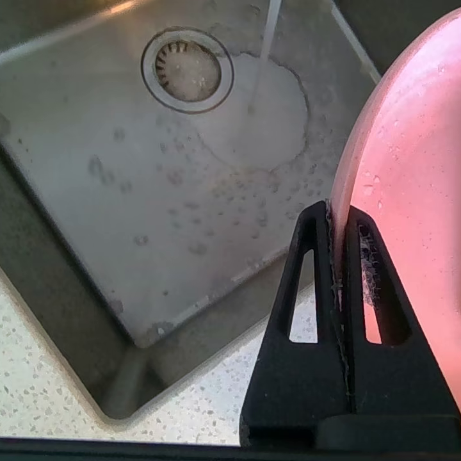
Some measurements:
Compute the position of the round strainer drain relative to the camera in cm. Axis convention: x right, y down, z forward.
(-12.9, -20.5, 52.4)

